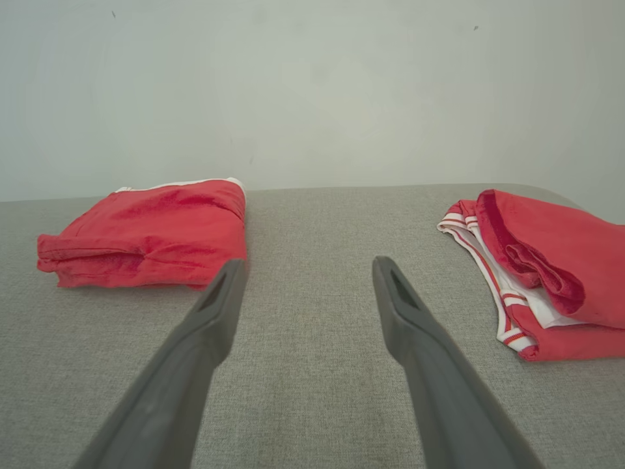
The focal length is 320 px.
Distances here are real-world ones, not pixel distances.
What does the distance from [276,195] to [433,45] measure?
366 mm

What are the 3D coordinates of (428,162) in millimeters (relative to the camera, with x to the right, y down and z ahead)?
(224, -138, 619)

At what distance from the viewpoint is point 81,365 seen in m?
0.208

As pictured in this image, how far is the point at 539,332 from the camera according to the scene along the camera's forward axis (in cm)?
20.2

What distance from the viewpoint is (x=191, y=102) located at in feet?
1.928

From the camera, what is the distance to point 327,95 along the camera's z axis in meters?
0.575

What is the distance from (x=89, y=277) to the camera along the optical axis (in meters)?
0.248

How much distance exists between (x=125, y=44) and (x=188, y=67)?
10.7cm

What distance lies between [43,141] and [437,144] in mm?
750

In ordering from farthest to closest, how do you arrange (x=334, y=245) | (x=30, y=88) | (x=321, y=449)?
1. (x=30, y=88)
2. (x=334, y=245)
3. (x=321, y=449)

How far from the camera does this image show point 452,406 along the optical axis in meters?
0.061

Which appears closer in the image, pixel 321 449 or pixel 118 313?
pixel 321 449

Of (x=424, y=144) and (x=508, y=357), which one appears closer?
(x=508, y=357)

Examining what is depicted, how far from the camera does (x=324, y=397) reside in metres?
0.185

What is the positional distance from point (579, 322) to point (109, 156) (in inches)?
29.45

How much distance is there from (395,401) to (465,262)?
0.512 ft

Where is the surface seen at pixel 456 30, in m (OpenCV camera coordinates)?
(0.232, -0.328, 0.524)

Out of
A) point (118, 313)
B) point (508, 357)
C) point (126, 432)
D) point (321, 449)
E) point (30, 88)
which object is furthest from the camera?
point (30, 88)

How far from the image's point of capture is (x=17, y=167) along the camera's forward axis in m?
0.648

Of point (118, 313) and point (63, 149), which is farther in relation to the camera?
point (63, 149)

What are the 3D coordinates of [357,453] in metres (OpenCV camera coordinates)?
(0.024, 0.117, 0.160)

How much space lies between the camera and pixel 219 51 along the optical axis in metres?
0.551

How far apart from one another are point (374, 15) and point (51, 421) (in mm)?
623
